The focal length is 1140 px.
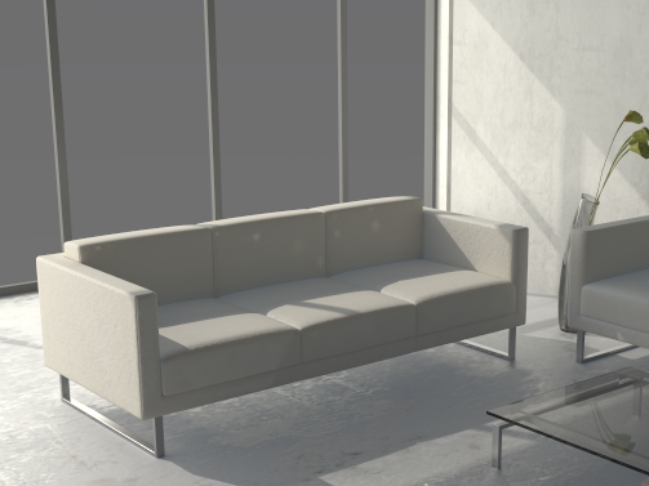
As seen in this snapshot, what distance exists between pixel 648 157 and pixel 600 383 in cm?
136

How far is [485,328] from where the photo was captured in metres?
4.85

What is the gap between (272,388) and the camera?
4.69m

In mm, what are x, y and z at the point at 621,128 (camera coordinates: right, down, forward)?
(1472, -571, 5618)

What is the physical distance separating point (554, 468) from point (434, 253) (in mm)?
1688

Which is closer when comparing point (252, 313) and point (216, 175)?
point (252, 313)

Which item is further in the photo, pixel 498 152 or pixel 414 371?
pixel 498 152

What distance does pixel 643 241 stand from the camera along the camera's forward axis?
5055 mm

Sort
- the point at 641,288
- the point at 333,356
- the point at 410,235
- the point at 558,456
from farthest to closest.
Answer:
the point at 410,235 > the point at 641,288 > the point at 333,356 > the point at 558,456

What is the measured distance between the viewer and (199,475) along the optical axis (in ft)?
12.6

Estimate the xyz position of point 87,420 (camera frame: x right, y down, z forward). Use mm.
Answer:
(-892, 673, 4367)

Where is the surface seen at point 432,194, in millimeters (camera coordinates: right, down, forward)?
(752, -339, 7918)

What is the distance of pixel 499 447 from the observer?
3810 millimetres

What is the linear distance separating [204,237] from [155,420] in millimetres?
937

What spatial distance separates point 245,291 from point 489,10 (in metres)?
2.43

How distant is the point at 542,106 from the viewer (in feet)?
19.8

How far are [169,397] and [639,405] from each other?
1.62m

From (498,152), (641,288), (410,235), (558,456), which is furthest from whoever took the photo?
(498,152)

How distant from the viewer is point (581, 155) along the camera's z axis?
5851 mm

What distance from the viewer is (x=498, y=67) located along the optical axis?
20.5 ft

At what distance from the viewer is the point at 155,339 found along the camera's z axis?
153 inches

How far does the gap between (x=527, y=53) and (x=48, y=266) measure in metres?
2.92

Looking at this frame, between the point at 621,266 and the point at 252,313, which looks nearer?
the point at 252,313
